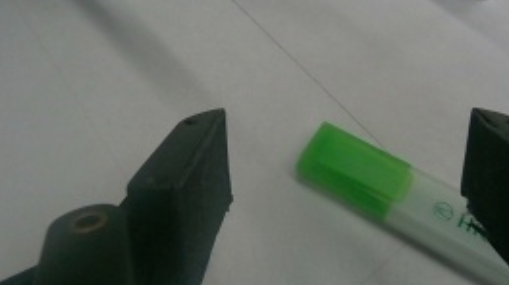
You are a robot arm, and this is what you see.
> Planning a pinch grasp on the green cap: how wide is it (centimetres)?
Maybe 2.3 cm.
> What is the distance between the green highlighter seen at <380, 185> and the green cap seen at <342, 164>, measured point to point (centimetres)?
Straight line: 1.6 cm.
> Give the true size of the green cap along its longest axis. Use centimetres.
I make the green cap about 4.0 cm.
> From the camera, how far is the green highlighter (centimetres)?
Close to 15.6 cm.
